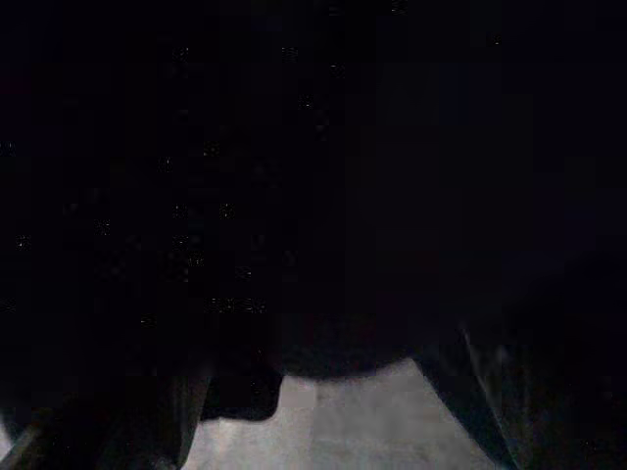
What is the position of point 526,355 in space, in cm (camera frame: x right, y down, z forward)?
(3.6, 2.1, 6.7)

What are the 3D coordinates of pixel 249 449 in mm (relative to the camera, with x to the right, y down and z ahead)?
(-104, 330, 600)

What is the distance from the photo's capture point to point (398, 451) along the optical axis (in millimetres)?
589

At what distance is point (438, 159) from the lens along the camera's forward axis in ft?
0.215

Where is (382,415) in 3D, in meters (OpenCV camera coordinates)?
(0.101, 0.286, 0.618)

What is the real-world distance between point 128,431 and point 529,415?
64 millimetres

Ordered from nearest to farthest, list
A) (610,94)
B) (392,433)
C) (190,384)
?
(610,94) → (190,384) → (392,433)

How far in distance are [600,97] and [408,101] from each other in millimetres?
25

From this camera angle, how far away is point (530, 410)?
6.6 centimetres

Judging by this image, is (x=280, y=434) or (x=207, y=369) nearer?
(x=207, y=369)

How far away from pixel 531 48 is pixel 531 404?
55mm

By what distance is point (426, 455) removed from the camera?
0.585 meters

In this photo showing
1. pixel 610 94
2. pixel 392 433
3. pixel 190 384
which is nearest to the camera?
pixel 610 94

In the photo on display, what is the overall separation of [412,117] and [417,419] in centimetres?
64.4

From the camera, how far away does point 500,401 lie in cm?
7.4

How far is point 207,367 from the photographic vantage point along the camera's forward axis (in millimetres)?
76

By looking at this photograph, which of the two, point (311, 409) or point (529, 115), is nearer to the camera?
point (529, 115)

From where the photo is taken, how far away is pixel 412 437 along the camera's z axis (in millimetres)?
599

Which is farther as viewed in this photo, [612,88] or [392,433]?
[392,433]

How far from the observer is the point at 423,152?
0.216 ft

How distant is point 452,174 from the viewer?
0.066m

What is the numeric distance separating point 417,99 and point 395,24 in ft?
0.037
